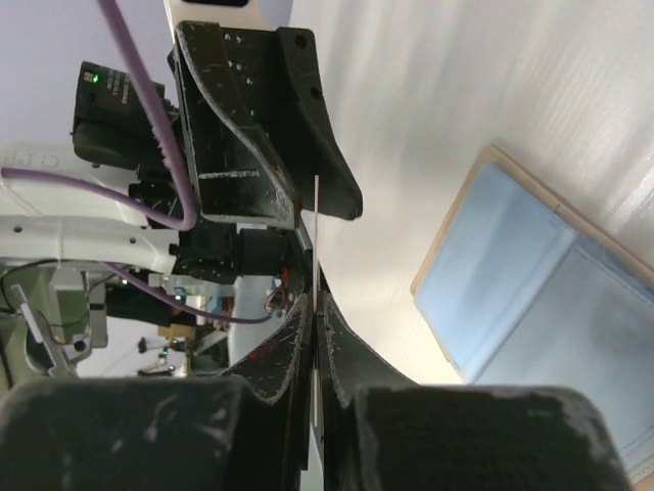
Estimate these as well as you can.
- How much distance separates the camera from the spot at pixel [388, 136]?
- About 11.9 inches.
- Which one's nearer, the spot at pixel [100, 331] or the spot at pixel [460, 353]?
- The spot at pixel [460, 353] is closest.
- Can you tell if the spot at pixel [345, 20] is closer to the camera than the spot at pixel [488, 123]?
- Nope
- What is the depth value of the spot at pixel [618, 340]?
- Around 5.3 inches.
- need distance the spot at pixel [388, 136] to the spot at pixel [616, 102]
- It's about 6.8 inches.
- Has the spot at pixel [616, 102] got more than 10 inches of space between it and the camera?
- Nope
- Tell me how far it is between the spot at pixel [100, 331] and the spot at pixel [345, 20].
- It comes to 32.4 inches.
- Taking depth into account, what's the distance between the spot at pixel [618, 340] and the spot at pixel [488, 123]?
- That's roughly 4.7 inches.
